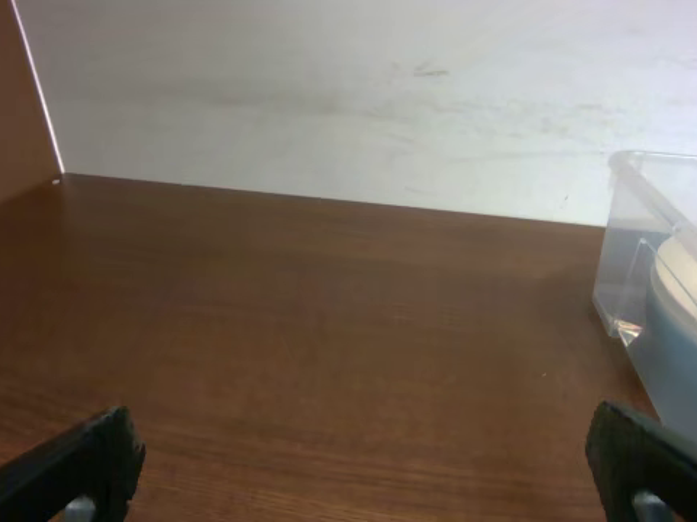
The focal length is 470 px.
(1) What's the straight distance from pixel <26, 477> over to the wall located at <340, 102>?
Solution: Straight line: 56.3 centimeters.
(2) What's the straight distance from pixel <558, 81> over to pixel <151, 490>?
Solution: Straight line: 54.4 centimeters.
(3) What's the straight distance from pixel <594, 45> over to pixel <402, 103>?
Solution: Straight line: 21.8 centimeters.
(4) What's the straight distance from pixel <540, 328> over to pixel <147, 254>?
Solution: Straight line: 39.6 centimeters.
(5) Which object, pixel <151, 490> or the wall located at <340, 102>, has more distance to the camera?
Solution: Farther: the wall located at <340, 102>
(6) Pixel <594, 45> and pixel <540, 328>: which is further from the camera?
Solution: That's pixel <594, 45>.
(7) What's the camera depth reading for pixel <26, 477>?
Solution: Its depth is about 6.7 centimeters.
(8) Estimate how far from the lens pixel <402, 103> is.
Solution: The depth is 56.8 centimeters.
